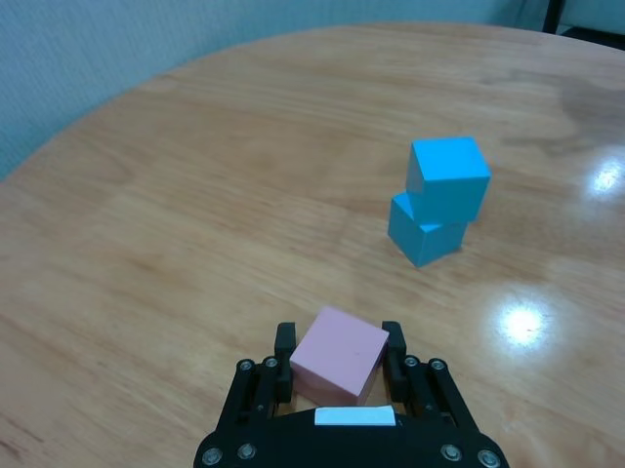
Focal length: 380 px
the pink cube located at (340,354) distance to camera (inches):
6
pixel (150,34) distance from pixel (316,96) (inches):
7
depth of pixel (442,321) (inches):
8
